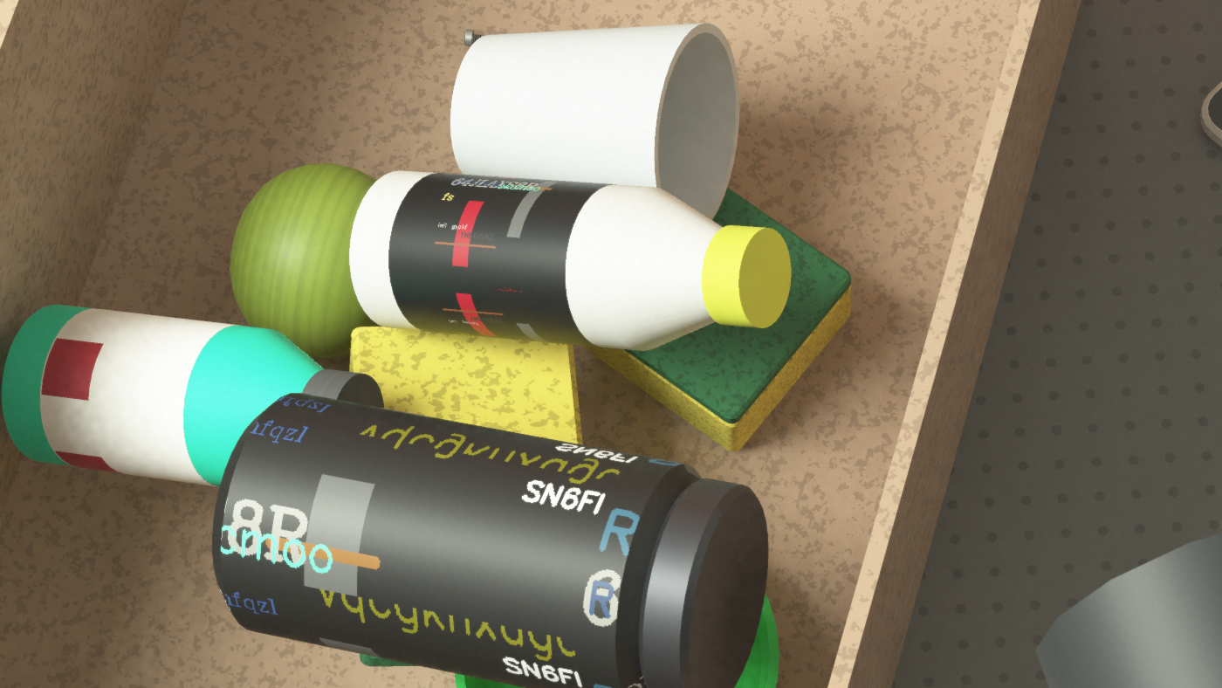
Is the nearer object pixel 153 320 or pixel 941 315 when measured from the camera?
pixel 941 315

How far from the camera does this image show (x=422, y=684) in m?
1.363

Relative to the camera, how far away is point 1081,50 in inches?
56.78

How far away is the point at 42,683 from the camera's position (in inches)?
53.91

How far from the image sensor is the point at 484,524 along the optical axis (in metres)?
1.194

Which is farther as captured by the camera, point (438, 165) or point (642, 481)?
point (438, 165)

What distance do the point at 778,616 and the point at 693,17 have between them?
21.7cm

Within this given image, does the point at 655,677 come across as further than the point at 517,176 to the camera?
No

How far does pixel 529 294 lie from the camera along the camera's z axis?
1289 mm

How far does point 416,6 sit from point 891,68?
16.4 cm

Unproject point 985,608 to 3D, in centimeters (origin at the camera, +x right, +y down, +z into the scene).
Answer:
(12.0, 8.5, 136.7)

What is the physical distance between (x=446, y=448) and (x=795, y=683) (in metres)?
0.195

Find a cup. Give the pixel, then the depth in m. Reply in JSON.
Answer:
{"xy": [602, 108], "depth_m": 1.338}

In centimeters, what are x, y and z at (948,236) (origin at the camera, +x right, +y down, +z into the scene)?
(11.2, -3.6, 141.5)

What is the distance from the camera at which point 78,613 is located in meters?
1.378

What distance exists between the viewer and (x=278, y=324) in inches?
53.82

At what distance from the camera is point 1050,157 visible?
142.7 cm

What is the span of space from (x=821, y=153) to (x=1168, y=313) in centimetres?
12.7
